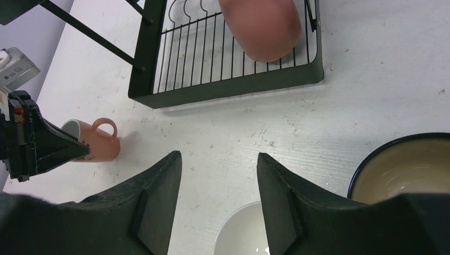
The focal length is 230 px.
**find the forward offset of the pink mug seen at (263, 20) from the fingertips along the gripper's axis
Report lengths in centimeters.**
16.0 cm

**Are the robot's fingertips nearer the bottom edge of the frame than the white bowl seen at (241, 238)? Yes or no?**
no

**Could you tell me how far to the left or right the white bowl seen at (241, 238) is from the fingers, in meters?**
right 0.022 m

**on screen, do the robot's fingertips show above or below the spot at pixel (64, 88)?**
below

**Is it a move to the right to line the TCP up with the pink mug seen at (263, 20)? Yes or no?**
yes

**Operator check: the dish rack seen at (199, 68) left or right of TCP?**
left

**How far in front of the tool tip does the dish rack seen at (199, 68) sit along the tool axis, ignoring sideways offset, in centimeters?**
25.1 cm

